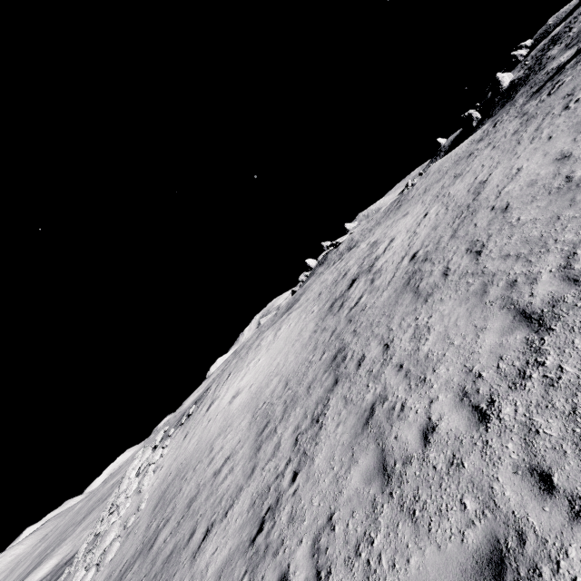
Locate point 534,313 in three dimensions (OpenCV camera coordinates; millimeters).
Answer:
(4798, 456, 5719)

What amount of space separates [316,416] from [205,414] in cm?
1164

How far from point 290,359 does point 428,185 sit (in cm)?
2213

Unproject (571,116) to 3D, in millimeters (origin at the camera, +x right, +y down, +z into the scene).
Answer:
(10836, -6704, 11203)

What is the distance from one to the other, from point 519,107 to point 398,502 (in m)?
28.5

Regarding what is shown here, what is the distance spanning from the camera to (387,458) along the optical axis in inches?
233

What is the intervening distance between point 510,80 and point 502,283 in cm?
6873

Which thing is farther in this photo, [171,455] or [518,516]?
[171,455]

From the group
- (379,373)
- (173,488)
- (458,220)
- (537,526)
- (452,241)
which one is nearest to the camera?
(537,526)

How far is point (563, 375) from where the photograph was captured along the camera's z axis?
4.46 m

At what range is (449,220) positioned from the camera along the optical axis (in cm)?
1323

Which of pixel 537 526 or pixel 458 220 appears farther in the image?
pixel 458 220

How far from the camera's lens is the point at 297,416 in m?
10.4

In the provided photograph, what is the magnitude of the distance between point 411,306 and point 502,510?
6647mm

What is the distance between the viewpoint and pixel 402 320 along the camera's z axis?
964cm

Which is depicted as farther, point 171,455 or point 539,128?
point 171,455

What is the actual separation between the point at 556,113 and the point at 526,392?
48.8 ft

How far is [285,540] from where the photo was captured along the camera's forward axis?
6.46 meters

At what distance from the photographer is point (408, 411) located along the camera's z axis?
642 centimetres

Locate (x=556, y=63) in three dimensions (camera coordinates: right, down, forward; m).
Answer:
(21.64, -18.53, 23.67)

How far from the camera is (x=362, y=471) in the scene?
6176mm

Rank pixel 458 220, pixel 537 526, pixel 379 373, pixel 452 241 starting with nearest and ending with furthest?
pixel 537 526, pixel 379 373, pixel 452 241, pixel 458 220

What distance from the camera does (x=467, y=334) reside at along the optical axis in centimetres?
677
